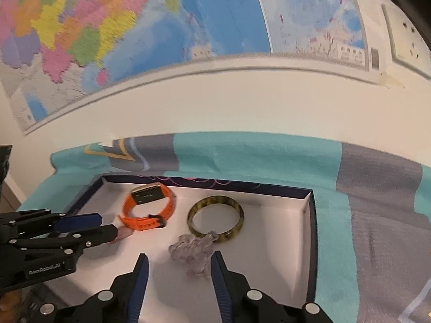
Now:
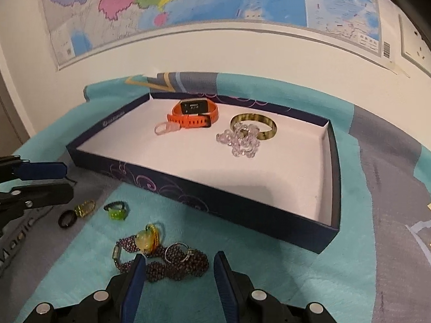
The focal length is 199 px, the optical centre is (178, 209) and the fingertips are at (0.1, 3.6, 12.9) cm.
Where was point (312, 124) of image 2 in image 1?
[289, 198]
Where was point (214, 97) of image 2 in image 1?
[168, 180]
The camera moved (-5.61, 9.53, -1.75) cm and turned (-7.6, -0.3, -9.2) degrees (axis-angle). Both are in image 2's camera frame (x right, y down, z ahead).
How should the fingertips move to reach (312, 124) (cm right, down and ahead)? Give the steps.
Match in image 1: (289, 198)
Lens distortion: too large to triangulate
Estimated depth ~ 20.0 cm
Right of the camera ~ 17.6 cm
Down from the camera ~ -11.2 cm
Offset = (right, down, depth) - fingertips = (17.6, -11.2, 20.0) - (0.1, 3.6, 12.9) = (17.5, -14.8, 7.1) cm
Between the fingers? no
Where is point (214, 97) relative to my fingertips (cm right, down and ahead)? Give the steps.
Match in image 1: (168, 180)
Lens distortion: too large to triangulate
Estimated depth ~ 25.7 cm
Right of the camera ~ 5.3 cm
Down from the camera ~ -16.6 cm
Offset = (right, down, depth) - fingertips = (5.3, -16.6, 25.7) - (0.1, 3.6, 12.9) = (5.2, -20.2, 12.8) cm
Between the fingers? no
